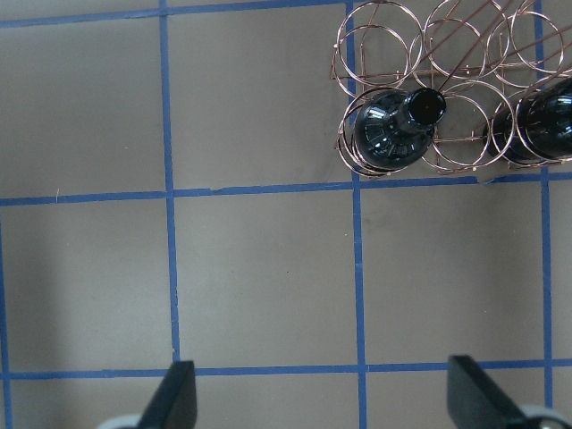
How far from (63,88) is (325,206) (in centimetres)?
38.1

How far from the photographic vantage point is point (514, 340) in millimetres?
530

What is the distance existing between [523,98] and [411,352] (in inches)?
12.99

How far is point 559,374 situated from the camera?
0.528 m

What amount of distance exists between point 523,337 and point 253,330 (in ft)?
1.144

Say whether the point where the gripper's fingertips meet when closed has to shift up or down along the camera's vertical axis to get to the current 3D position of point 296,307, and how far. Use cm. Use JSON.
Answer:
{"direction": "down", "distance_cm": 6.5}

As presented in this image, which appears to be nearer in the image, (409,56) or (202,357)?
(409,56)

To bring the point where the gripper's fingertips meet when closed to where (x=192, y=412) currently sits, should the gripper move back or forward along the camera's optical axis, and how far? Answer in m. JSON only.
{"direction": "back", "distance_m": 0.019}

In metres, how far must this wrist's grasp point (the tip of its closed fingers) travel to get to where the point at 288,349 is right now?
0.403

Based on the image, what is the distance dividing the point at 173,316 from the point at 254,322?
0.107 metres

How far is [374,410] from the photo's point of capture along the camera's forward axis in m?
0.540

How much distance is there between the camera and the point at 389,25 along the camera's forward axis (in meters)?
0.528

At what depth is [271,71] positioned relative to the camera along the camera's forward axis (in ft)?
1.753

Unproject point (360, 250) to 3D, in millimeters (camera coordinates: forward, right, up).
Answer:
(536, 90, -50)

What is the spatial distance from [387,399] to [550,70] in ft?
1.540

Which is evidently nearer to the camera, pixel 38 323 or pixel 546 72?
pixel 546 72

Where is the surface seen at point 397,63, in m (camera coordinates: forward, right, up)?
(0.527, 0.135, 0.189)

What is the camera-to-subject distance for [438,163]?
527 millimetres

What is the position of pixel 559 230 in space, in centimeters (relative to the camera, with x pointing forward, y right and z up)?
(52.3, 34.0, -2.3)

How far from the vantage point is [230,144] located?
1.769 feet

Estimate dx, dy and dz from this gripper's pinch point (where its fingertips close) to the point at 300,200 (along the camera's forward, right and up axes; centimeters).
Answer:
(37.8, 0.1, 7.5)

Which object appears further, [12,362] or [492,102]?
[12,362]

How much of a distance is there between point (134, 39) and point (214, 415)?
0.508 m

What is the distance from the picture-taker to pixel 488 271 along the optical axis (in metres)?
0.529

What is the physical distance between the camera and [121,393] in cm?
55.5
